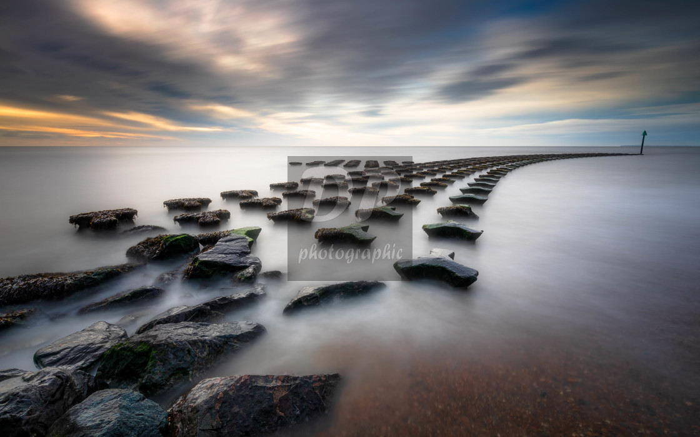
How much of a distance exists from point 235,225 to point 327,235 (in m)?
2.27

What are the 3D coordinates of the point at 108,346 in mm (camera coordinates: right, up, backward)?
(-1751, -926, -2062)

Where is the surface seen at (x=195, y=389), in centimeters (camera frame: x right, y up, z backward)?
(-87, -97, -161)

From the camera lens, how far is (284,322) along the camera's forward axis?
2.48 meters

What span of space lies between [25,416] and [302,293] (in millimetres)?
1785

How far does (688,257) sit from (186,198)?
382 inches

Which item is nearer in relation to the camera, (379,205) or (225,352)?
(225,352)

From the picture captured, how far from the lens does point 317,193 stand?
8.62m

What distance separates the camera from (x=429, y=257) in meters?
3.29

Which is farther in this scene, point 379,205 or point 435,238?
point 379,205

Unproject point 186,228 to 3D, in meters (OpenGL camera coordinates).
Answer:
(-3.09, -0.18, -5.39)

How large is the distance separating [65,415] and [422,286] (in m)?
2.70

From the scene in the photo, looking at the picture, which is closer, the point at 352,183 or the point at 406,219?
the point at 406,219

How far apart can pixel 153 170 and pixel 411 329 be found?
18.9 metres

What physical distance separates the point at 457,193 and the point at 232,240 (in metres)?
7.00

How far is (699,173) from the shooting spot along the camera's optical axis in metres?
15.2

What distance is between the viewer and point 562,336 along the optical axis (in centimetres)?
217

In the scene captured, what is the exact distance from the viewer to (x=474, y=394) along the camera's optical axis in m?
1.71

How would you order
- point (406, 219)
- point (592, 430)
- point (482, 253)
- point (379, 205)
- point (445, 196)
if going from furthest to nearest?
point (445, 196) > point (379, 205) > point (406, 219) > point (482, 253) > point (592, 430)

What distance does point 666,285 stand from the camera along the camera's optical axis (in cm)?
294

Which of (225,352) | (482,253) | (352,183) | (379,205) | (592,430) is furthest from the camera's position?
(352,183)

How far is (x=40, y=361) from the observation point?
6.50ft

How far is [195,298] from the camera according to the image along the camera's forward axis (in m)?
2.93
